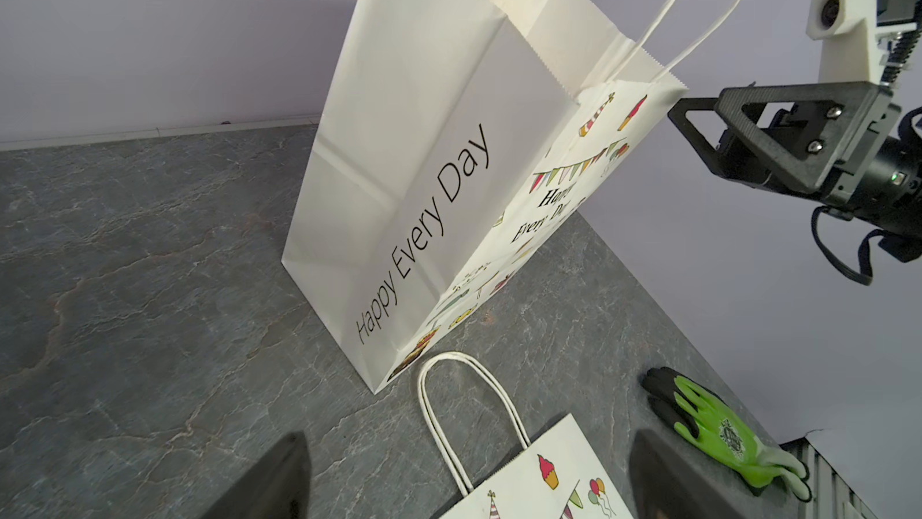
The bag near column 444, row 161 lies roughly one hundred forty-nine millimetres from the fingertips.
